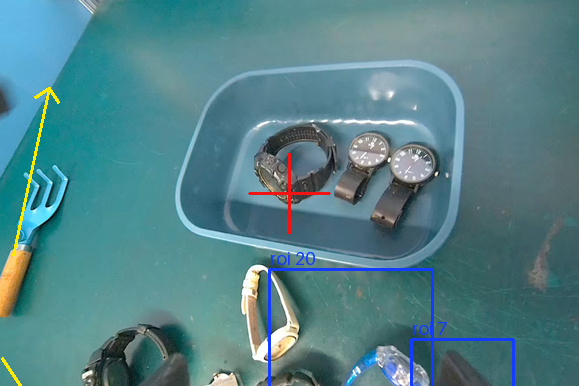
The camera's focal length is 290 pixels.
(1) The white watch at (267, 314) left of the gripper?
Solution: Yes
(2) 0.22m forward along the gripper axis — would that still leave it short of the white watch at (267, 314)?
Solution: No
